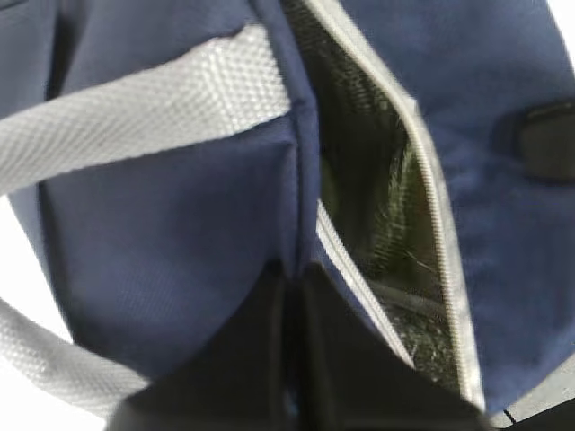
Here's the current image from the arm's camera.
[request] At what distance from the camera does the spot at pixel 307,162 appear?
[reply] 107 mm
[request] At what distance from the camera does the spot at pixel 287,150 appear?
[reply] 108 mm
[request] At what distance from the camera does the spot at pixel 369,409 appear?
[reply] 56 mm
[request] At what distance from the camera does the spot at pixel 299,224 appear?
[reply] 110 mm
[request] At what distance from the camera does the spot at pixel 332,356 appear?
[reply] 73 mm
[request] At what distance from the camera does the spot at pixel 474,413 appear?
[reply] 57 mm
